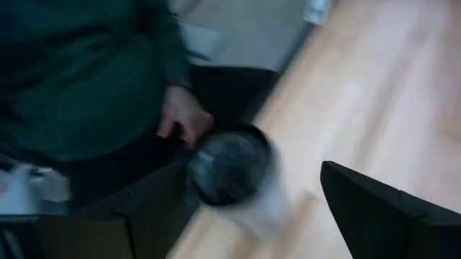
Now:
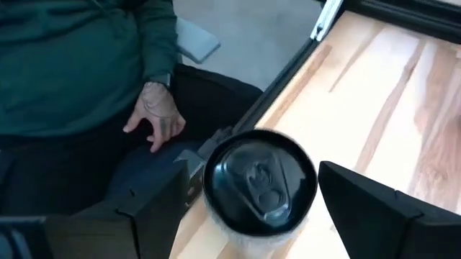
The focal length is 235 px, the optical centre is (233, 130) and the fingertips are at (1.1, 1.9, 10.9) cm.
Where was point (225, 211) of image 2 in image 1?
[210, 198]
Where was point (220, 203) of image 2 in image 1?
[203, 192]
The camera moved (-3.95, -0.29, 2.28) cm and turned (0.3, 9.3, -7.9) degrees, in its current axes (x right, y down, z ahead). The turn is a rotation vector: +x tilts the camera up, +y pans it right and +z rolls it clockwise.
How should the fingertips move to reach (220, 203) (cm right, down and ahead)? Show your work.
In image 1: (203, 192)
Lens distortion: small
With the camera's turn undone = (203, 192) rotated by (-0.3, -9.3, 7.9) degrees = (154, 188)
Disparity in x = 154 - 220 = -66 px
Pixels from centre = 154 - 233 = -79 px
Depth = (focal length * move right - pixels from centre * move ahead) / disparity = (235 * (-3.95) - (-79) * 2.28) / (-66) = (-928.25 - (-180.12)) / (-66) = -748.13 / (-66) = 11.3 cm
Right of the camera = (x - centre x) * depth / focal length = (220 - 233) * 11.3 / 235 = -0.6 cm
Down from the camera = (y - centre y) * depth / focal length = (203 - 130) * 11.3 / 235 = 3.5 cm
From the fingertips = (right, down, depth) - fingertips = (-0.6, 3.5, 11.3) - (1.1, 1.9, 10.9) = (-1.7, 1.6, 0.4) cm
Would the fingertips close on that exact spot? maybe
